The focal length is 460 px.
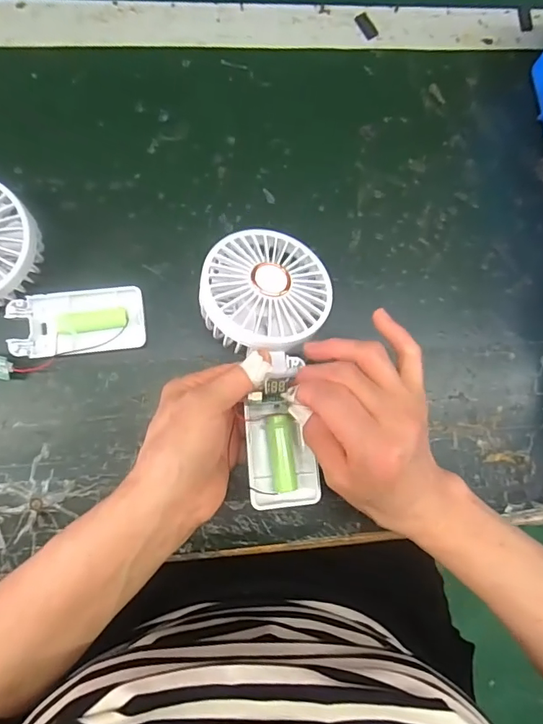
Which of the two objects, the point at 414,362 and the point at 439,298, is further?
the point at 439,298

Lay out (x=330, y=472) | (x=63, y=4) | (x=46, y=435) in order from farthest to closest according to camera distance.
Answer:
(x=63, y=4), (x=46, y=435), (x=330, y=472)

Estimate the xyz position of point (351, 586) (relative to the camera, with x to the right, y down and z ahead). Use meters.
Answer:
(0.068, 0.190, 0.393)

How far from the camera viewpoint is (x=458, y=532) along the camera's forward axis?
0.270m

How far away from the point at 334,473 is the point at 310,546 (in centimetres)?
10.8

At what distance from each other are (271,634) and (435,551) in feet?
0.379

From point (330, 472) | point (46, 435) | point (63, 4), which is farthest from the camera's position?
point (63, 4)

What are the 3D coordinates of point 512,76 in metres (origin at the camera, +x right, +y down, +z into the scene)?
(0.213, -0.251, 0.409)

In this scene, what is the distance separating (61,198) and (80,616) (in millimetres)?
287

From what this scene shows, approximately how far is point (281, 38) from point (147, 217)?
0.193 metres

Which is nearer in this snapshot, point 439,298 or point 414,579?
point 439,298

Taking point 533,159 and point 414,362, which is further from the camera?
point 533,159

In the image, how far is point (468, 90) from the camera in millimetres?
402

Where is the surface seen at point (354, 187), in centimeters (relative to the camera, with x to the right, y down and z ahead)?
(6.7, -14.2, 37.7)

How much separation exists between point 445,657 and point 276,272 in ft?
1.215

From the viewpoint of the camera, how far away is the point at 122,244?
1.141 ft

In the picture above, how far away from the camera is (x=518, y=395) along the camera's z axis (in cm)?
37.3

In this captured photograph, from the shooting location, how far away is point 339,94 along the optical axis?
15.16 inches

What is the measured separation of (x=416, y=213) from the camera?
0.382 meters

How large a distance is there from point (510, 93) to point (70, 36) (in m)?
0.372

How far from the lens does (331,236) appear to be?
370mm

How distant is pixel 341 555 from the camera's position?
40.0 cm

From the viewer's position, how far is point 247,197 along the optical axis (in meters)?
0.366
